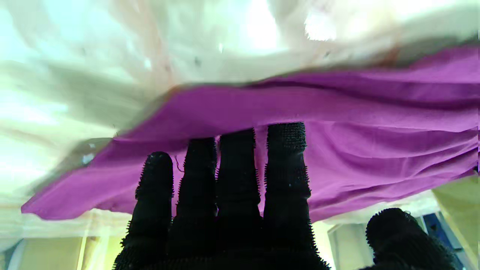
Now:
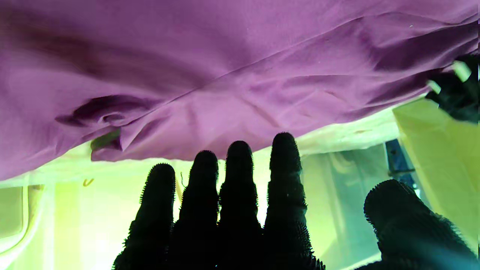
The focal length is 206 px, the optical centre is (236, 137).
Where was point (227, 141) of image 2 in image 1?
hidden
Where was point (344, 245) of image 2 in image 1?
out of view
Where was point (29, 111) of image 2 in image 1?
hidden
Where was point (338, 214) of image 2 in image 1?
out of view
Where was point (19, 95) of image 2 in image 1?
hidden
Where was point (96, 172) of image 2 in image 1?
hidden
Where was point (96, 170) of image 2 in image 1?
hidden
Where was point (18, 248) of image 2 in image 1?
out of view
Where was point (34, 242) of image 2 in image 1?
out of view
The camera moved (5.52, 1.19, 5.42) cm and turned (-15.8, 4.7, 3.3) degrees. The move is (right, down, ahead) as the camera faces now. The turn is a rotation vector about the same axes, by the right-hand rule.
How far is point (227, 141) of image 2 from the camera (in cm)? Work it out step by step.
Same point in image 1: hidden, so can't triangulate
Estimated depth ~ 31.6 cm
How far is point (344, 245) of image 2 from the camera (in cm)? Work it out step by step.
Same point in image 1: out of view, so can't triangulate
Estimated depth ~ 70.0 cm
